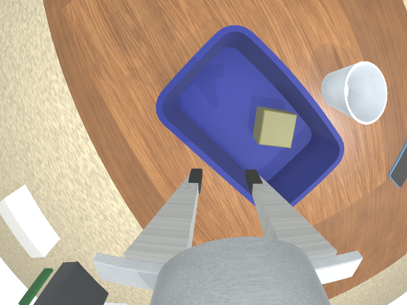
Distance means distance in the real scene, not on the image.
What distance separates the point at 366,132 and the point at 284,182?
192 millimetres

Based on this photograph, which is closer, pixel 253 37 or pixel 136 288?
pixel 253 37

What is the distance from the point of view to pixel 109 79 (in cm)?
28.0

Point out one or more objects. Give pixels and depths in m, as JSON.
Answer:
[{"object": "bin", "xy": [231, 114], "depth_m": 0.286}, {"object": "cup", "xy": [358, 91], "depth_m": 0.236}, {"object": "cube", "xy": [273, 127], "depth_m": 0.243}]

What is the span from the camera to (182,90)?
27.9 centimetres

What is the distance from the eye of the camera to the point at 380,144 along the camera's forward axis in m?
0.285

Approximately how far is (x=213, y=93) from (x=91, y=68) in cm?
20.2

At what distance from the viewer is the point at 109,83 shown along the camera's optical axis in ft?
0.926

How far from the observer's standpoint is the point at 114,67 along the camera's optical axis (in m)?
0.274

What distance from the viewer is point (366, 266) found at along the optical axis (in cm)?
39.6

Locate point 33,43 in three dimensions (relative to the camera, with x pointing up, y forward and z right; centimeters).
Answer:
(79.7, 95.2, -123.9)

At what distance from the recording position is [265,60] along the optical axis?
0.200 m

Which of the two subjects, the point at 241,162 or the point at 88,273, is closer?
the point at 241,162

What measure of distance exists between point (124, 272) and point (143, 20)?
312mm

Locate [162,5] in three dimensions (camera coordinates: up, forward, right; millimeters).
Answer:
(218, 241, -60)

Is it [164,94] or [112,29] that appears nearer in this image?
[164,94]

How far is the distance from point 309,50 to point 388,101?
19.5 cm

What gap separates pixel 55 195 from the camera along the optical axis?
1.332 m
